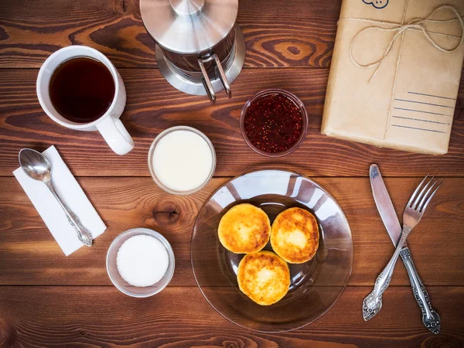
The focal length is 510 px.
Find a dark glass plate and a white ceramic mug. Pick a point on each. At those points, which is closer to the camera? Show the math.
Dark glass plate: pixel (304, 276), depth: about 62.0 cm
White ceramic mug: pixel (109, 116), depth: about 54.1 cm
Depths: 54.1 < 62.0
Closer to the camera: white ceramic mug
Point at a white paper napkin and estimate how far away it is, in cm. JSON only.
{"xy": [67, 198], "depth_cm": 61.7}
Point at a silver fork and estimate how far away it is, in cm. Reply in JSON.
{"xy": [407, 226], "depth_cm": 61.2}
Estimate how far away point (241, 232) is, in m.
0.595
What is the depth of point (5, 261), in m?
0.630
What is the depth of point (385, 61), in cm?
58.4
